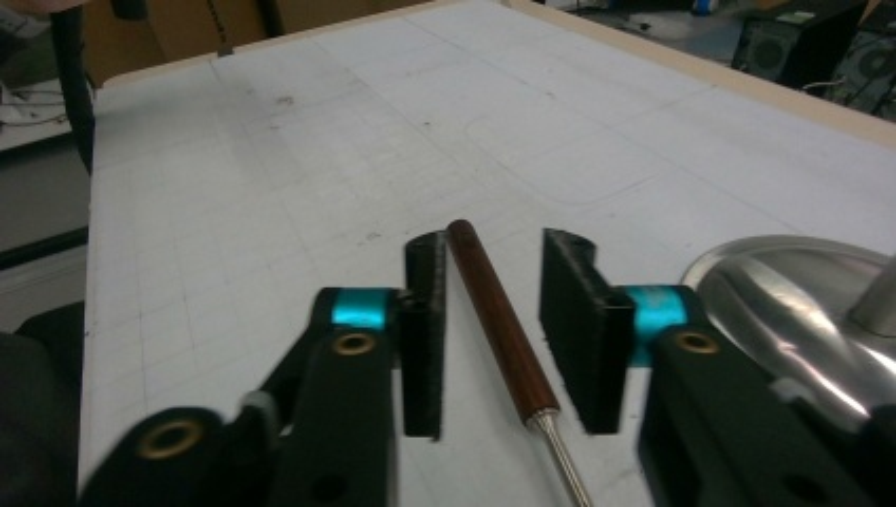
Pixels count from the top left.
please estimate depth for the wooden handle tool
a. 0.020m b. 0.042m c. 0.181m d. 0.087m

c

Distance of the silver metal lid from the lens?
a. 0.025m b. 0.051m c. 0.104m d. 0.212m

d

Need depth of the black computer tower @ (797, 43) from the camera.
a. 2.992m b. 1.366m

b

